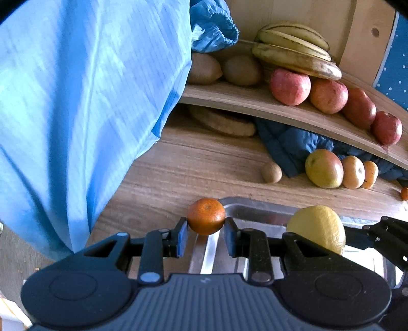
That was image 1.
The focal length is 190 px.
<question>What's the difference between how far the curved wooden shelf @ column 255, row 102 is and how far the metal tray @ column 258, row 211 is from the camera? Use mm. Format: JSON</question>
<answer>{"result_mm": 42}</answer>
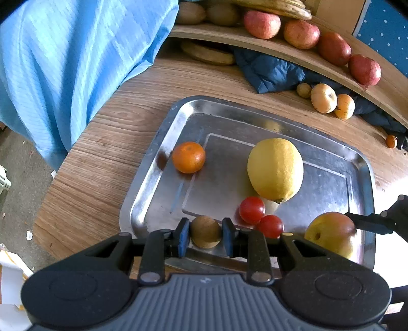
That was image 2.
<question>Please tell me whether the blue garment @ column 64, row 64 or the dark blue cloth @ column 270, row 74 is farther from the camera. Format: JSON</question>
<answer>{"result": "dark blue cloth"}</answer>
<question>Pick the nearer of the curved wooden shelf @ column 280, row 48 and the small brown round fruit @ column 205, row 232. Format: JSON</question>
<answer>{"result": "small brown round fruit"}</answer>
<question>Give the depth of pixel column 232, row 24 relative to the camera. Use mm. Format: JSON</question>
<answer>{"result_mm": 259}</answer>
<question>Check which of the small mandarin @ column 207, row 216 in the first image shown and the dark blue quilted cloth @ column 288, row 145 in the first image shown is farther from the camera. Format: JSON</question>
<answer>{"result": "dark blue quilted cloth"}</answer>
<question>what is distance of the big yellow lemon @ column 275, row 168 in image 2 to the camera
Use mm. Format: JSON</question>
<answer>{"result_mm": 152}</answer>
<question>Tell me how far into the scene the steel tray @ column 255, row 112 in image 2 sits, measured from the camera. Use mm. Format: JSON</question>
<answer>{"result_mm": 225}</answer>
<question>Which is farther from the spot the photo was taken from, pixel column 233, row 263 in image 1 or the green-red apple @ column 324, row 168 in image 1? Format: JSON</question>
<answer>{"result": "green-red apple @ column 324, row 168 in image 1"}</answer>
